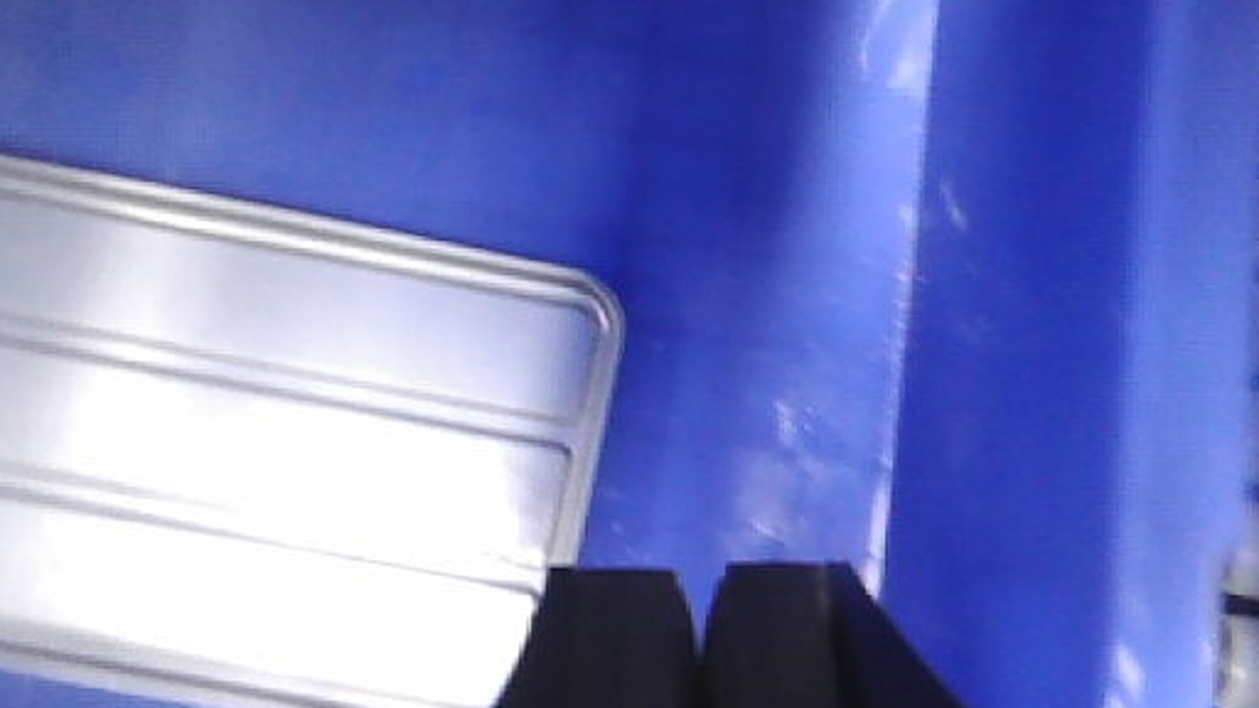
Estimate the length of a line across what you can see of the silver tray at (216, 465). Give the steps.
Actual span ~ 14.3 cm
Opposite edges: (172, 695), (266, 210)
Span in pixels = sqrt((266 - 172)**2 + (695 - 210)**2) = 494 px
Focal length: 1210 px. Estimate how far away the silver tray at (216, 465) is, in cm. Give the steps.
Distance from the camera = focal length * actual span / span in pixels = 1210 * 14.3 / 494 = 35.0 cm
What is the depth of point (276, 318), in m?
0.368
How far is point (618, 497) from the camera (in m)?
0.359
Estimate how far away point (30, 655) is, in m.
0.345
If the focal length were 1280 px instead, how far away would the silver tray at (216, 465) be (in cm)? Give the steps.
Distance from the camera = focal length * actual span / span in pixels = 1280 * 14.3 / 494 = 37.1 cm
